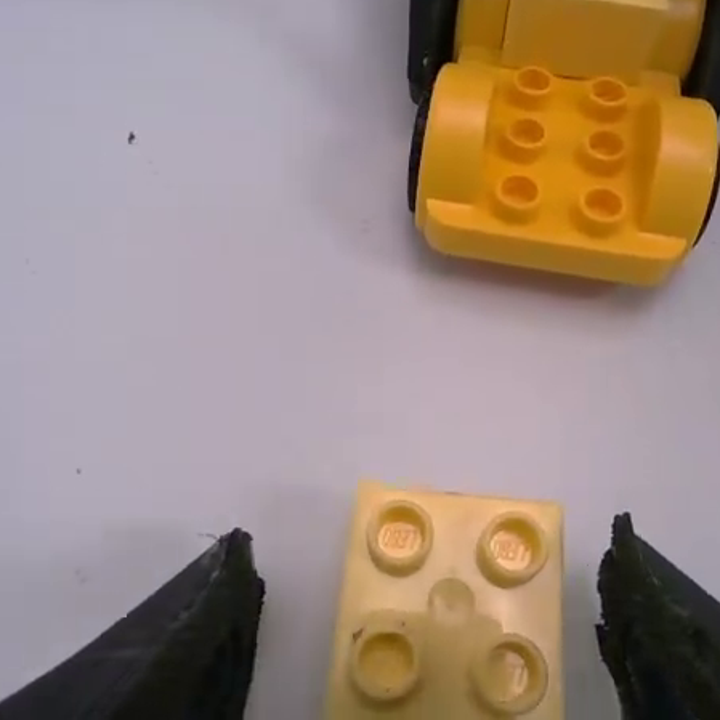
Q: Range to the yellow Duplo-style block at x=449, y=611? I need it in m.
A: About 0.087 m.
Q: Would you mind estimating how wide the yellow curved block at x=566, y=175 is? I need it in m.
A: About 0.055 m.
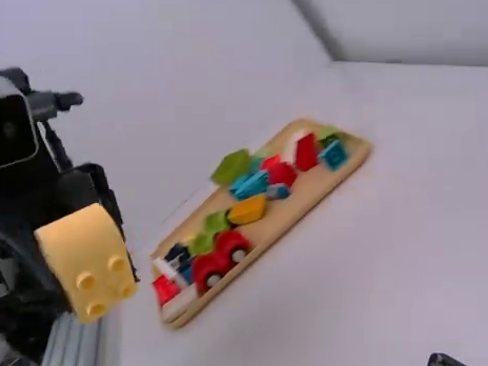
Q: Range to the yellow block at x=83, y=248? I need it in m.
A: About 0.186 m.
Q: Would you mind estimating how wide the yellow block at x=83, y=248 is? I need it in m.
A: About 0.032 m.
